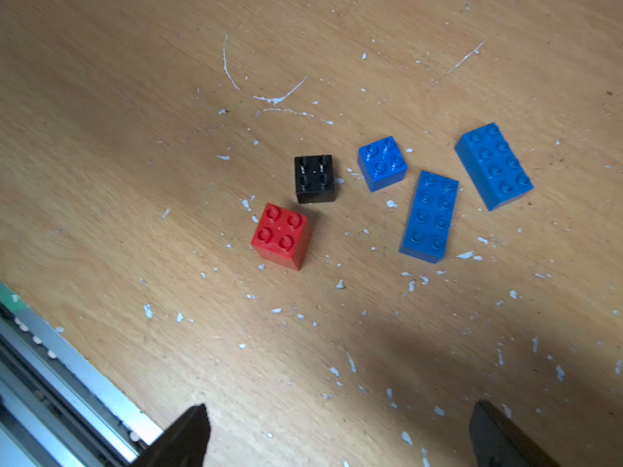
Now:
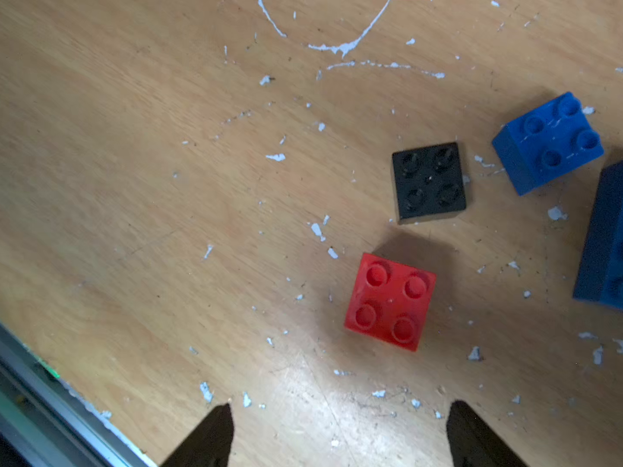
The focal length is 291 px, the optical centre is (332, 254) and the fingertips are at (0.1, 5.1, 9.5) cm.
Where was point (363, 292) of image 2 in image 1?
[263, 222]
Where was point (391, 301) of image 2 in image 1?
[279, 229]
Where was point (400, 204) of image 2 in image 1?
[297, 187]
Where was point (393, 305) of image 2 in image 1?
[280, 230]
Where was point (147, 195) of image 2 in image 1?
[126, 173]
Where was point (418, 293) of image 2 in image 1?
[297, 225]
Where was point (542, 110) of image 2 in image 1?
[378, 143]
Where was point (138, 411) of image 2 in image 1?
[88, 326]
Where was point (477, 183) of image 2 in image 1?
[347, 183]
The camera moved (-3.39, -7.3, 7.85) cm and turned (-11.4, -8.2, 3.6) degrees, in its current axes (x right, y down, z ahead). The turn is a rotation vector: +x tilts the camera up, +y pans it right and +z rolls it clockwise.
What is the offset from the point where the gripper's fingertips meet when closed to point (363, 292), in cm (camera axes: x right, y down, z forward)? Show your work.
Match in image 1: (263, 222)
Lens distortion: small
Corrected for the turn = (263, 222) rotated by (11.4, 8.2, -3.6) degrees = (300, 166)
Shift in y = 166 - 292 = -126 px
Pixels from centre = 166 - 254 = -88 px
Depth = (focal length × move down - pixels from centre × move ahead) / shift = (291 × (-7.3) - (-88) × 7.85) / (-126) = (-2124.3 - (-690.8)) / (-126) = -1433.5 / (-126) = 11.4 cm
Right of the camera = (x - centre x) × depth / focal length = (363 - 332) × 11.4 / 291 = 1.2 cm
Down from the camera = (y - centre y) × depth / focal length = (292 - 254) × 11.4 / 291 = 1.5 cm
Offset = (right, down, depth) - fingertips = (1.2, 1.5, 11.4) - (0.1, 5.1, 9.5) = (1.1, -3.6, 1.9) cm
Between the fingers? no
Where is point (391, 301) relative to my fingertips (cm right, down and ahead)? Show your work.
Match in image 1: (279, 229)
Lens distortion: small
Corrected for the turn = (279, 229) rotated by (11.4, 8.2, -3.6) degrees = (317, 172)
Shift in y = 172 - 301 = -129 px
Pixels from centre = 172 - 254 = -82 px
Depth = (focal length × move down - pixels from centre × move ahead) / shift = (291 × (-7.3) - (-82) × 7.85) / (-129) = (-2124.3 - (-643.7)) / (-129) = -1480.6 / (-129) = 11.5 cm
Right of the camera = (x - centre x) × depth / focal length = (391 - 332) × 11.5 / 291 = 2.3 cm
Down from the camera = (y - centre y) × depth / focal length = (301 - 254) × 11.5 / 291 = 1.9 cm
Offset = (right, down, depth) - fingertips = (2.3, 1.9, 11.5) - (0.1, 5.1, 9.5) = (2.2, -3.2, 2.0) cm
Between the fingers? no
